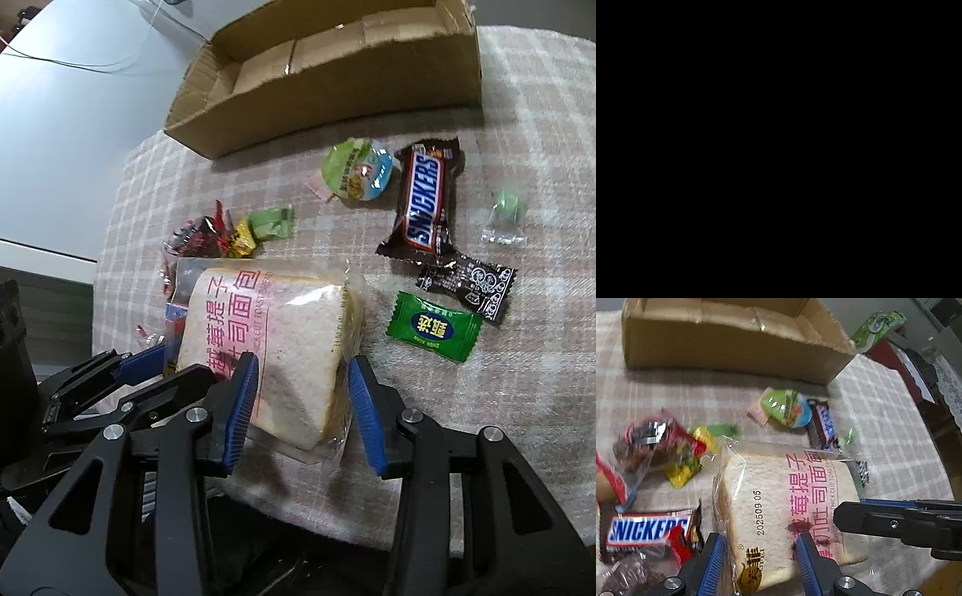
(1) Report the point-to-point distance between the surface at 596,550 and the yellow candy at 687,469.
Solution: 9.2 centimetres.
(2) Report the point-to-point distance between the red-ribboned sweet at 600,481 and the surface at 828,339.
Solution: 31.7 centimetres.
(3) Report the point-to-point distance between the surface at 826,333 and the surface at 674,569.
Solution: 33.6 centimetres.
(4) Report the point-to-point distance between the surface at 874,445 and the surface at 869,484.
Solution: 7.0 centimetres.
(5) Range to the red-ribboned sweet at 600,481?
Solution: 12.2 centimetres.
